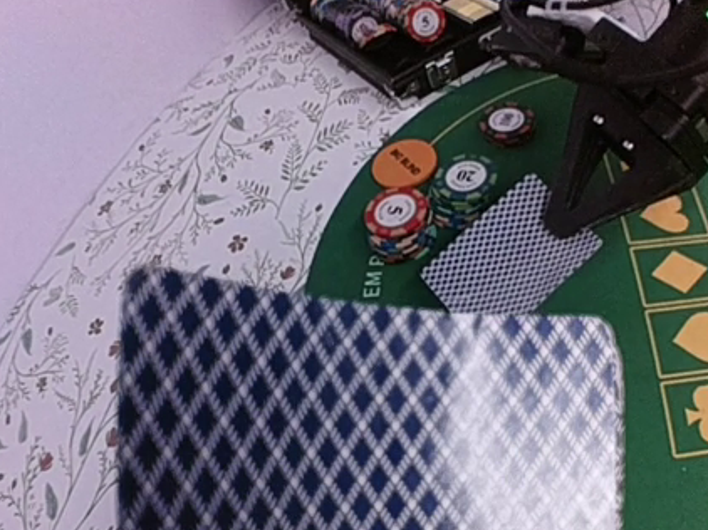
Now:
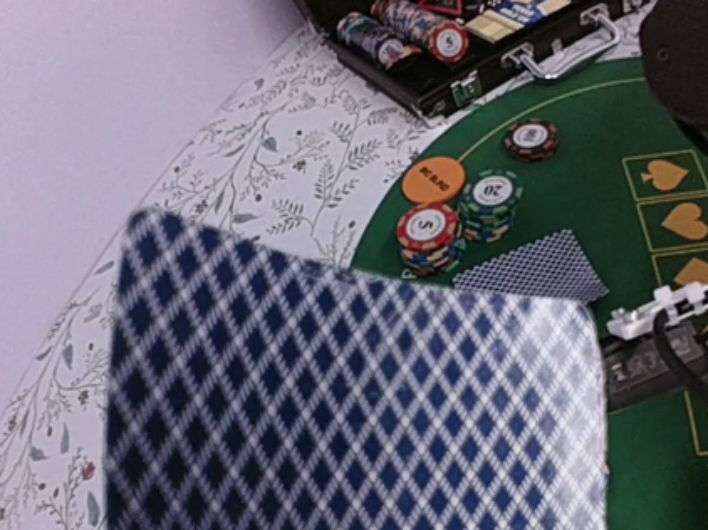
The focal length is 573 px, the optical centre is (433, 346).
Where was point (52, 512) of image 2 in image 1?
[11, 504]
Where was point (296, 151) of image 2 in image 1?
[263, 131]
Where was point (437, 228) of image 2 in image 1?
[406, 214]
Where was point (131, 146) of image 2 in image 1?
[95, 123]
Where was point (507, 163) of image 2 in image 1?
[482, 148]
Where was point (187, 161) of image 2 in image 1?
[152, 140]
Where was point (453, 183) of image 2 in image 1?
[425, 167]
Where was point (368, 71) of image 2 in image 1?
[340, 49]
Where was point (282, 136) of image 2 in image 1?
[250, 115]
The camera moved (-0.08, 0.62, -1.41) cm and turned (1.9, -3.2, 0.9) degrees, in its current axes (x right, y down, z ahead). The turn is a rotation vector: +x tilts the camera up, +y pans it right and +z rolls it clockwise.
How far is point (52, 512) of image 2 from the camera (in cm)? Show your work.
Match in image 1: (11, 504)
Lens distortion: too large to triangulate
Depth by eye ≈ 38.3 cm
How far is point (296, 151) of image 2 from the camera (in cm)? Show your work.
Match in image 1: (263, 131)
Lens distortion: too large to triangulate
Depth by eye ≈ 49.9 cm
